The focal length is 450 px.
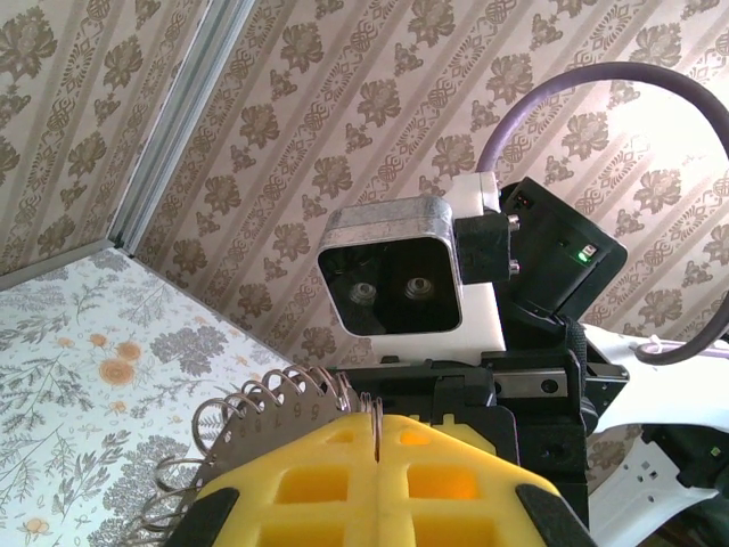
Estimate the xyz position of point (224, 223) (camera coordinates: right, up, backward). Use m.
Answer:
(-0.250, 0.088, -0.772)

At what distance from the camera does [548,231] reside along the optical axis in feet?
0.692

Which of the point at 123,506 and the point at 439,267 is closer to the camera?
the point at 439,267

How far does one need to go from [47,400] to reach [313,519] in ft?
1.757

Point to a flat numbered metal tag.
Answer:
[256,427]

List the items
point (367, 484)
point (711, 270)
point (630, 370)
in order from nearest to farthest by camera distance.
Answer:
point (367, 484)
point (630, 370)
point (711, 270)

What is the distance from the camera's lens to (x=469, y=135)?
0.673m

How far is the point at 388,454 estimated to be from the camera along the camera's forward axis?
73 mm

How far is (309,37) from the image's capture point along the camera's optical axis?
65.5 centimetres

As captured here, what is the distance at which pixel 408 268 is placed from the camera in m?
0.138

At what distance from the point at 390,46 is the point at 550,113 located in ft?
0.839

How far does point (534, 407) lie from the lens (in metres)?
0.174

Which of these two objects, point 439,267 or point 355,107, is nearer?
point 439,267

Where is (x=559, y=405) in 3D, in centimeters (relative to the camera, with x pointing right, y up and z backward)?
(7.4, -5.1, -17.1)

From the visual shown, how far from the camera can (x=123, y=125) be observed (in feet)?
2.055

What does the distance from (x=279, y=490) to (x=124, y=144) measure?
72.3cm

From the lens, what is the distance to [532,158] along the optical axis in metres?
0.672

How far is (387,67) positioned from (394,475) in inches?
26.77
